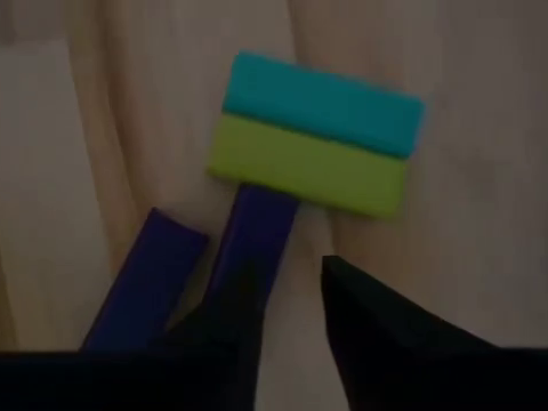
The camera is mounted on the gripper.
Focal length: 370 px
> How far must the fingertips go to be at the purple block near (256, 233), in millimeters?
I estimate 34 millimeters.
